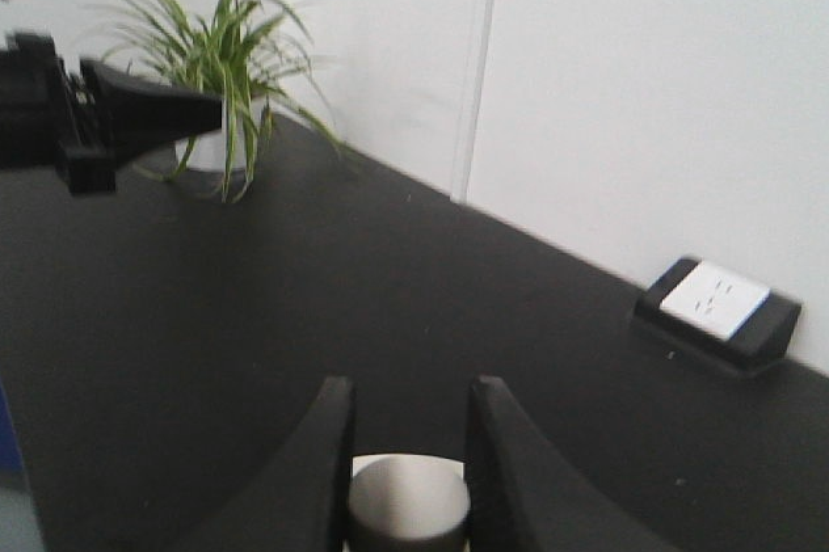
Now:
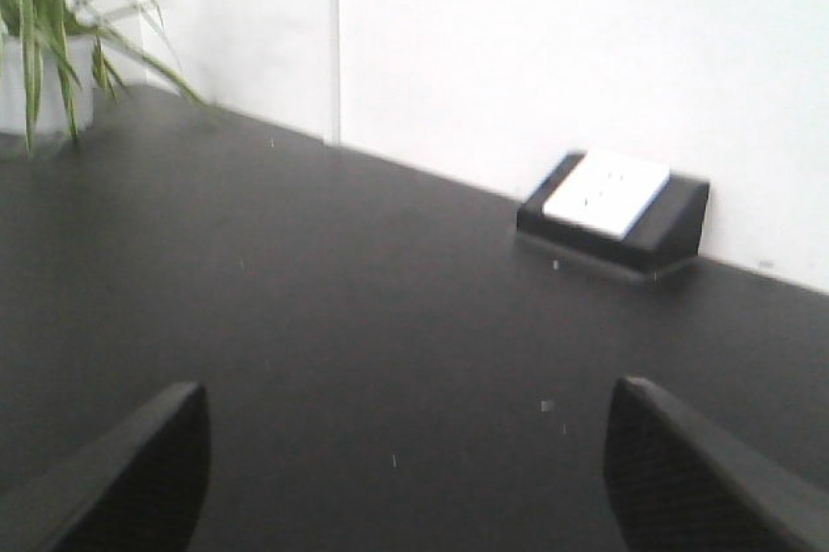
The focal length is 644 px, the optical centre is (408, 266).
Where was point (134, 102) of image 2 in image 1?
[283, 141]
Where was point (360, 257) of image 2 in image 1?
[514, 331]
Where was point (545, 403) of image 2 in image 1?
[678, 480]
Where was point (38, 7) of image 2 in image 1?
[233, 76]
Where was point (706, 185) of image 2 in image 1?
[799, 306]
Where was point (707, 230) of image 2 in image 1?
[796, 339]
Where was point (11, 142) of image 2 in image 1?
[202, 182]
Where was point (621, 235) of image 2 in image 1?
[726, 337]
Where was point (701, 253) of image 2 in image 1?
[788, 356]
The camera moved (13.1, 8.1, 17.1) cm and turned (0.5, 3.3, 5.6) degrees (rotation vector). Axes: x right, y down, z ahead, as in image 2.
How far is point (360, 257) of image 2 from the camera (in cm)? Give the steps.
Match in image 1: (514, 331)
Lens distortion: small
With the camera's turn undone = (514, 331) rotated by (-0.5, -3.3, -5.6) degrees = (482, 327)
Shift in x = 482 − 360 = 122 px
Pixels from centre = 482 − 408 = 74 px
Depth = (focal length × move right − pixels from centre × move ahead) / shift = (644 × 13.1 − 74 × 17.1) / 122 = (8436.4 − 1265.4) / 122 = 7171 / 122 = 58.8 cm
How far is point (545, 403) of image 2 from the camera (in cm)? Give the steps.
Match in image 1: (678, 480)
Lens distortion: small
With the camera's turn undone = (678, 480) rotated by (-0.5, -3.3, -5.6) degrees = (655, 456)
Shift in x = 655 − 545 = 110 px
Pixels from centre = 655 − 408 = 247 px
Depth = (focal length × move right − pixels from centre × move ahead) / shift = (644 × 13.1 − 247 × 17.1) / 110 = (8436.4 − 4223.7) / 110 = 4212.7 / 110 = 38.3 cm
